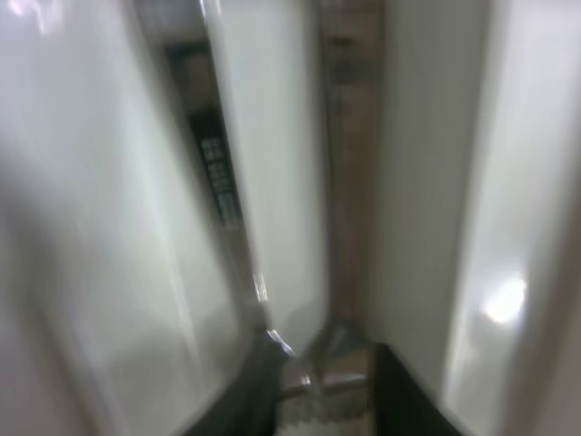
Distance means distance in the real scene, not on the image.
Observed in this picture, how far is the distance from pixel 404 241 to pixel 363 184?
31 mm

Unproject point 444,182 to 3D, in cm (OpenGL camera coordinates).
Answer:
(5.8, 1.3, -14.2)

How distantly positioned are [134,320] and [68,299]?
0.024 m

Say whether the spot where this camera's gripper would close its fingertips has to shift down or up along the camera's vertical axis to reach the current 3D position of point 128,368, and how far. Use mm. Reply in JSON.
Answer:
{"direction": "down", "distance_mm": 27}

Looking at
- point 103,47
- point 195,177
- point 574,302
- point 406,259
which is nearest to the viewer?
point 103,47

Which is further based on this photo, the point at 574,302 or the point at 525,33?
the point at 574,302

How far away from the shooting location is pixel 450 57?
0.123m

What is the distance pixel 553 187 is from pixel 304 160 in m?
0.102

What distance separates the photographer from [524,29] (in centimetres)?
12.1

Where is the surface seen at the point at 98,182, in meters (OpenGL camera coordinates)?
(-0.061, 0.011, -0.130)

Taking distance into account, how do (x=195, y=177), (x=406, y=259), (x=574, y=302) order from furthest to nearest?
(x=574, y=302) > (x=406, y=259) > (x=195, y=177)

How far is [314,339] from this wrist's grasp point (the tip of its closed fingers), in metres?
0.074

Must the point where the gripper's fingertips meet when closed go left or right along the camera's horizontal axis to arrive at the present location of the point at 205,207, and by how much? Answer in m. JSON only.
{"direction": "left", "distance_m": 0.036}

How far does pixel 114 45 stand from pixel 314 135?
0.063 m

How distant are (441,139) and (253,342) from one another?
10.8cm

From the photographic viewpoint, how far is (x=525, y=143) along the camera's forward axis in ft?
0.456

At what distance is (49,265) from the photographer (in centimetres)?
14.0

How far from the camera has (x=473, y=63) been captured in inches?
4.91

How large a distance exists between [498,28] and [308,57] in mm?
63

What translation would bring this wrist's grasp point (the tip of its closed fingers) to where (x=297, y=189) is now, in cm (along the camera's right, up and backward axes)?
(-0.5, 4.4, -4.3)

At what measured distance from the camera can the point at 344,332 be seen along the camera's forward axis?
16.7cm

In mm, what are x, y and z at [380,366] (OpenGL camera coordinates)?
(18, -30, -79)

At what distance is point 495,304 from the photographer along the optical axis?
0.569ft

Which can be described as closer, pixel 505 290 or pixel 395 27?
pixel 395 27

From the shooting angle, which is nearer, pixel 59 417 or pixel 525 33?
pixel 525 33

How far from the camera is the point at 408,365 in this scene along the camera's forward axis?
184 millimetres

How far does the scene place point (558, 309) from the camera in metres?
0.179
